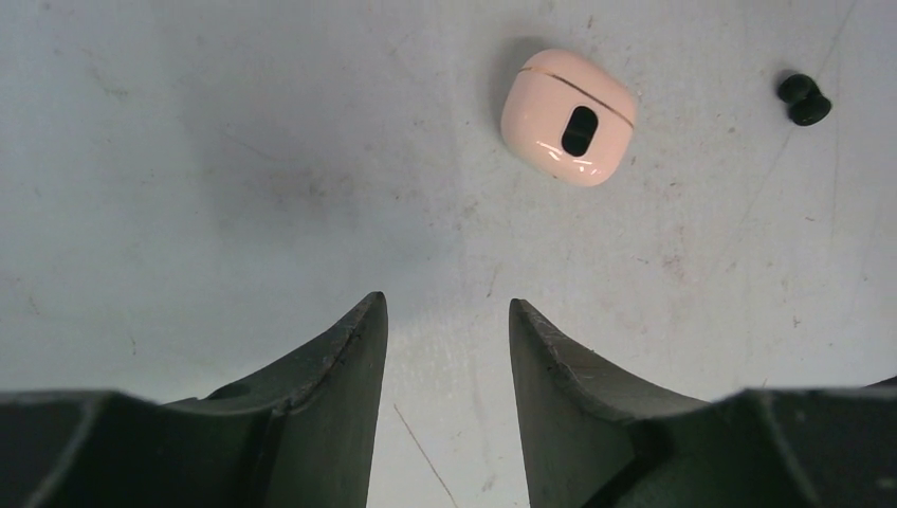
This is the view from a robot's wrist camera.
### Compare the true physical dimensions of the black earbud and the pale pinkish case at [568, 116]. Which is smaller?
the black earbud

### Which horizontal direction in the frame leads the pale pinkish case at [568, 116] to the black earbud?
right

